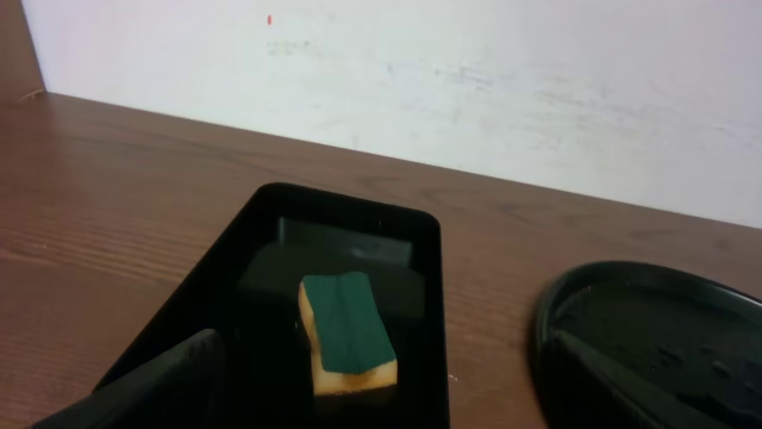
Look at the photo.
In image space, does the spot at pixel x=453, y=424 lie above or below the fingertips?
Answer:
below
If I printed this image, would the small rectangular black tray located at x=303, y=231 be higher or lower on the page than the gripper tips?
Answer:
higher
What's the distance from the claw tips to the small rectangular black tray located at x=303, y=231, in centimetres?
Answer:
31.9 centimetres
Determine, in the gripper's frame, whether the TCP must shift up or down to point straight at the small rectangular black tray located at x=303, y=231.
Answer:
down
